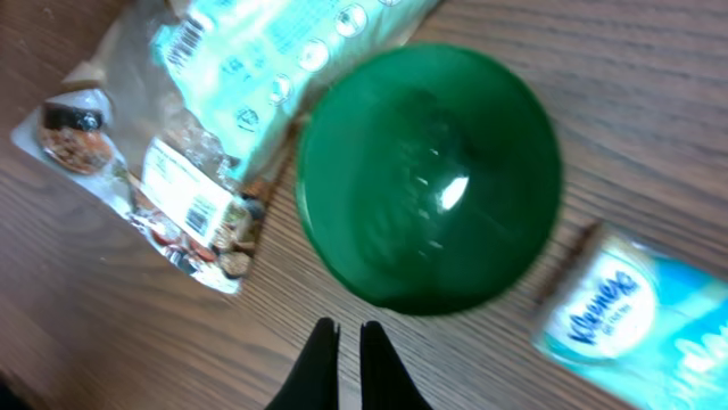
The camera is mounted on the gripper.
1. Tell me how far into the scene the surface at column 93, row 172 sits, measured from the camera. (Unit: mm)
213 mm.
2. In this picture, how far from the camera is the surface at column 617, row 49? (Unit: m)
0.138 m.
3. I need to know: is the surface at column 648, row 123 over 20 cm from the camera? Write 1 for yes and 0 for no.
0
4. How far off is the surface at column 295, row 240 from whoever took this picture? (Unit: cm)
20.1 cm.
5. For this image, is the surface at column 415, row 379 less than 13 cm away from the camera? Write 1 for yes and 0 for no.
0
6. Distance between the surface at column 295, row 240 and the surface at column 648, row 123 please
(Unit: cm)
16.5 cm.
